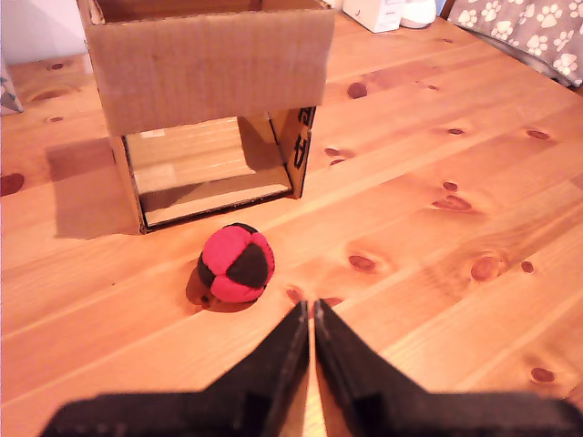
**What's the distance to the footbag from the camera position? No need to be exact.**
11 inches

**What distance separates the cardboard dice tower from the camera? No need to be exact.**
10 inches

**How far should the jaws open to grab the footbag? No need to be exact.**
2 inches

